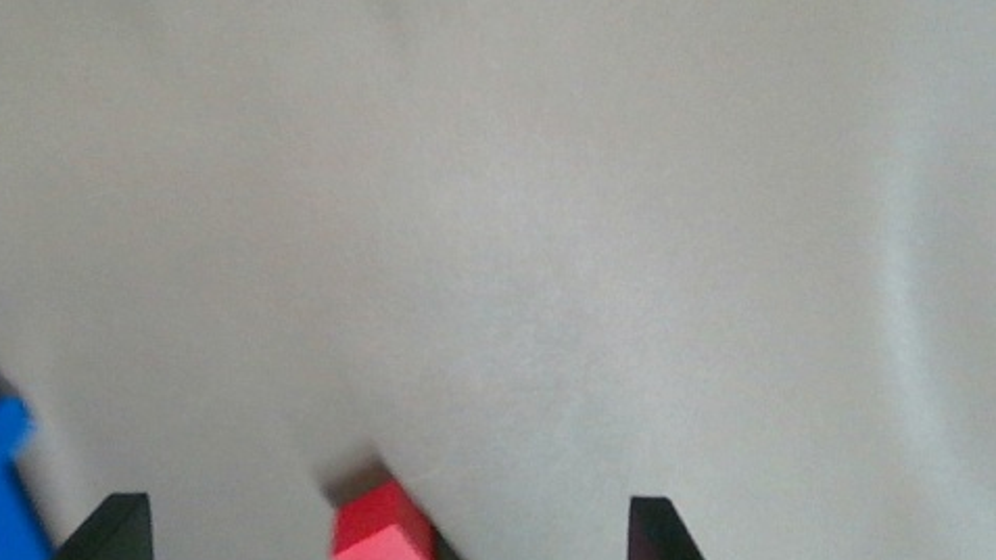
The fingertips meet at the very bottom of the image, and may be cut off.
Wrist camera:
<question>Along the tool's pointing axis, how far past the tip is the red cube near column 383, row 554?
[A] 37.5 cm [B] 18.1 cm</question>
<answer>[B]</answer>
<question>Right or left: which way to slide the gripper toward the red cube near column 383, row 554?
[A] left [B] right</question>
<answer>[A]</answer>
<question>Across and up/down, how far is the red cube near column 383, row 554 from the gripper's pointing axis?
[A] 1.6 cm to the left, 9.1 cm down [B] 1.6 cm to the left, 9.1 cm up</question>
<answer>[A]</answer>
